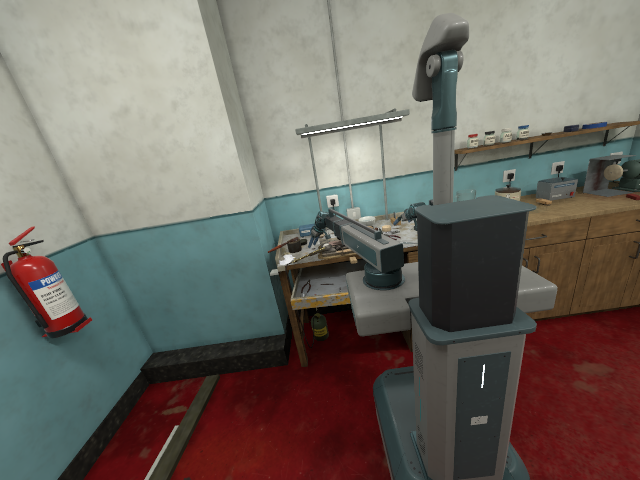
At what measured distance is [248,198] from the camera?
1509 mm

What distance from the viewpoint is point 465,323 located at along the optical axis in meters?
0.63

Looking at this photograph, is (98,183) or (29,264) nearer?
(29,264)

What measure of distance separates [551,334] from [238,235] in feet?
7.05

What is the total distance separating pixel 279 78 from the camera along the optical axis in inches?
63.60

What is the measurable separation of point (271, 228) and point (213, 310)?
72.4 cm

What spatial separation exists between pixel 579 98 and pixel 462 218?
2.06 meters

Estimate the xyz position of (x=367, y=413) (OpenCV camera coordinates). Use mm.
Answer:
(260, 951, 1375)

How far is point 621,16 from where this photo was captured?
5.036ft

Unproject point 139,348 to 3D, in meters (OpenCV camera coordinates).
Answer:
(-1.286, 0.773, 1.788)

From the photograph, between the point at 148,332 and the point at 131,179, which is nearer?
the point at 131,179

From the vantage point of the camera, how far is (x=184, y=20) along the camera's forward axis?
3.953 ft

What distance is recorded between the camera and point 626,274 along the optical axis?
159.7 cm

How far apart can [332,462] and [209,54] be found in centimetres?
207.6

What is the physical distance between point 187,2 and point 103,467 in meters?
2.39

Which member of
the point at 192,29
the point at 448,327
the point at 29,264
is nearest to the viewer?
the point at 448,327

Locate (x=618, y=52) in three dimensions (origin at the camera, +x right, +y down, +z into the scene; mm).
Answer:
(1904, -1196, 1600)

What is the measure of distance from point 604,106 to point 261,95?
232.2cm

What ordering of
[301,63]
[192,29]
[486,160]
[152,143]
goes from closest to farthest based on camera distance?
[192,29] → [152,143] → [301,63] → [486,160]

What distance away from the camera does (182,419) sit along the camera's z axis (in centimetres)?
148.6

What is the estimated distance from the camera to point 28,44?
1226 mm

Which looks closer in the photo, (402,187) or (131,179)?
(131,179)

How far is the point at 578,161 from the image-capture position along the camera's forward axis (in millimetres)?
1832
